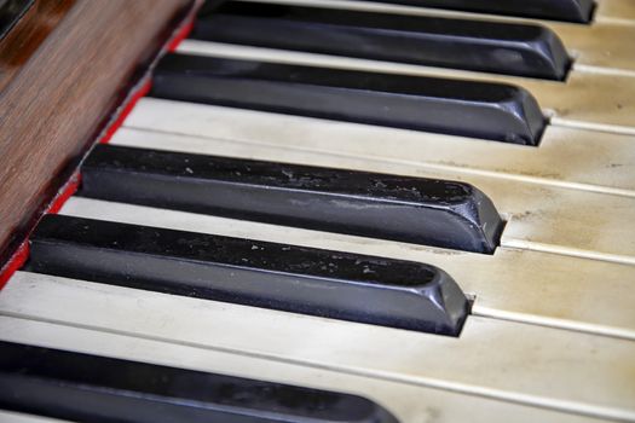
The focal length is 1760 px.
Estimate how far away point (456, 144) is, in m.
0.35
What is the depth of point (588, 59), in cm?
37.3
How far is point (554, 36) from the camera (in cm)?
37.1
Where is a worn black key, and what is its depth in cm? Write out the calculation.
Location: (253, 273)
Edges: (32, 241), (467, 306)
Size in the image = √((467 − 32)² + (306 − 241)²) = 440 px
Actual size ≈ 8.0 cm
Depth = focal length × actual size ÷ size in the image = 1760 × 8.0 ÷ 440 = 32.0 cm
